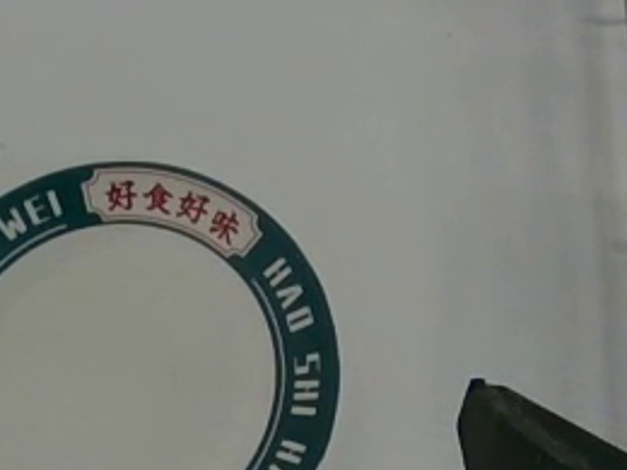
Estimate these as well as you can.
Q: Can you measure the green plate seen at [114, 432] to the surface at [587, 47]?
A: Roughly 26.8 cm.
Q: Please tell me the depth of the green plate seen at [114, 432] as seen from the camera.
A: Roughly 36.6 cm.
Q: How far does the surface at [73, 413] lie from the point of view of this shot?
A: Roughly 36.9 cm.
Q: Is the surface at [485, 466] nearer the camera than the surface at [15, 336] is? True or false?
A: True.
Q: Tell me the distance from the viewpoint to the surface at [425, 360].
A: Roughly 38.1 cm.
